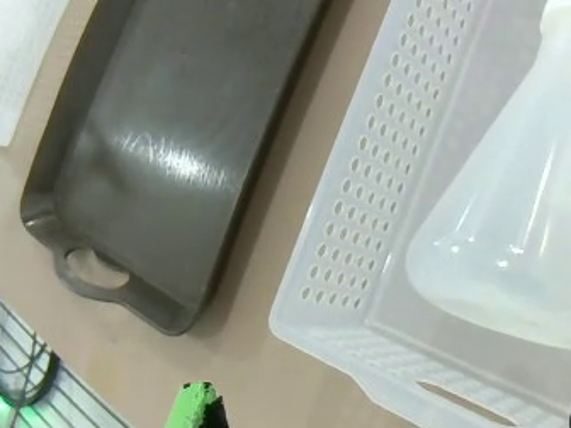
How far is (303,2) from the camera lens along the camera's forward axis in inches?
17.40

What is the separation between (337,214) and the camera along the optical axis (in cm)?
31.6

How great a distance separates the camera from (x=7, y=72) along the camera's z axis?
0.643 meters

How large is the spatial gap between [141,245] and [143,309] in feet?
0.215

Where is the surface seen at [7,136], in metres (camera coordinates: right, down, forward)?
(-0.330, -0.092, 0.674)

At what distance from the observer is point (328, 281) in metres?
0.326

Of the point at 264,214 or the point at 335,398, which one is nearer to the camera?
the point at 335,398

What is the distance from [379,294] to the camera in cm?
35.7

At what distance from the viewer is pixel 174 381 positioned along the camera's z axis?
447 millimetres

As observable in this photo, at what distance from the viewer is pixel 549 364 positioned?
289 mm

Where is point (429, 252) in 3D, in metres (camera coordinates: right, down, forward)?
(0.064, 0.017, 0.268)

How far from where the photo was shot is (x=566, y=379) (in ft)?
0.924

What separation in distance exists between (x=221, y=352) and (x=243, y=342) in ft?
0.071

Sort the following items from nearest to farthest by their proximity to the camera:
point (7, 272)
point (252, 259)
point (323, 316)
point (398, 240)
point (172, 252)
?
point (323, 316) < point (398, 240) < point (252, 259) < point (172, 252) < point (7, 272)

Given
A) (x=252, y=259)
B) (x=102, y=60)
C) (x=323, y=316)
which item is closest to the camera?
(x=323, y=316)

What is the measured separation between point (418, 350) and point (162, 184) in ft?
0.835

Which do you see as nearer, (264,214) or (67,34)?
(264,214)

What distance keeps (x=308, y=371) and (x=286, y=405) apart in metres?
0.028

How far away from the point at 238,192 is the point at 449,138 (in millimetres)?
140

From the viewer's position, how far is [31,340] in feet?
2.685

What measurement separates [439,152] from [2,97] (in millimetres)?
520

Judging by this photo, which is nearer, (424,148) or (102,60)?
(424,148)

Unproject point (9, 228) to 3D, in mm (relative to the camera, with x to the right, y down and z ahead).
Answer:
(-311, 13, 643)
